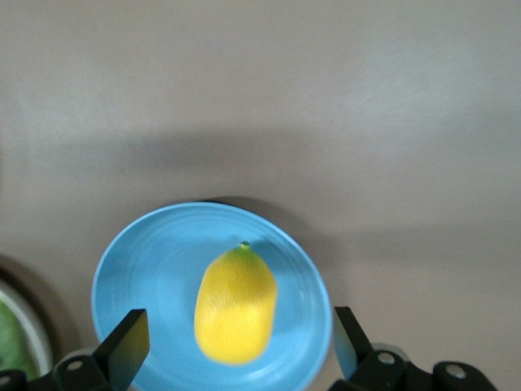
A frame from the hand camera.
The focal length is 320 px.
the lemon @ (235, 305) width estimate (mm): 55
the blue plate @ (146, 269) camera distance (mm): 269
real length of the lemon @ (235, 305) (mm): 87
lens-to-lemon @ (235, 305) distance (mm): 210
